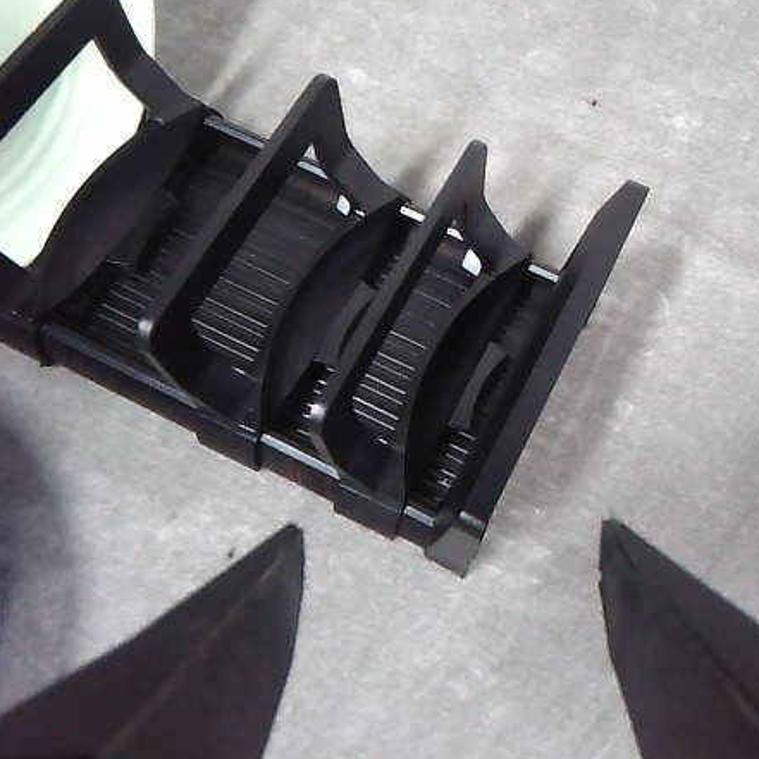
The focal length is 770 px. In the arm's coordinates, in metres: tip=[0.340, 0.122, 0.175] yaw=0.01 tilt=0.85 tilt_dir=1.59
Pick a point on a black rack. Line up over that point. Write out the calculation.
Black rack: pixel (362, 346)
Spot straight below the gripper: (454, 660)
Gap right in the picture ≈ -0.026 m
Gap up in the picture ≈ 0.070 m
Picture right, in the arm's axes = (cos(yaw), sin(yaw)) = (cos(0.01), sin(0.01)) = (1.000, 0.010)
Picture up, in the arm's axes = (-sin(yaw), cos(yaw)) = (-0.010, 1.000)
Move = gap right × picture right + gap up × picture up = -0.026 × (1.000, 0.010) + 0.070 × (-0.010, 1.000) = (-0.027, 0.070) m
Goal = tip + move = (0.340, 0.122) + (-0.027, 0.070) = (0.313, 0.192) m
Length of the move = √((-0.027)² + 0.070²) = 0.075 m
Already lined up (within 0.02 m)? 0.075 ≥ 0.02, so no
